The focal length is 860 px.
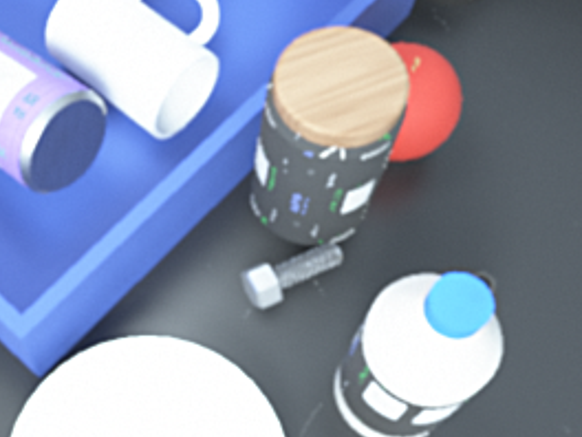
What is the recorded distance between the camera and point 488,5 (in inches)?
28.17

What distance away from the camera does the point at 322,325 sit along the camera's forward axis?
574mm

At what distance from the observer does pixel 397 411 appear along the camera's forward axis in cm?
48.4

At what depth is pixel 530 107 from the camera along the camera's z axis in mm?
674

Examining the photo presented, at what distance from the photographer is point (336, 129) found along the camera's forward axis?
48.2 cm

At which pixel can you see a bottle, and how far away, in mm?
[419, 356], 442 mm

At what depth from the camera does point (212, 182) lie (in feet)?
1.872

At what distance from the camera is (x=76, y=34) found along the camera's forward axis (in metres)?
0.587

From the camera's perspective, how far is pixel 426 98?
583mm

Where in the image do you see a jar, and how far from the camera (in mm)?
[327, 133], 482 mm
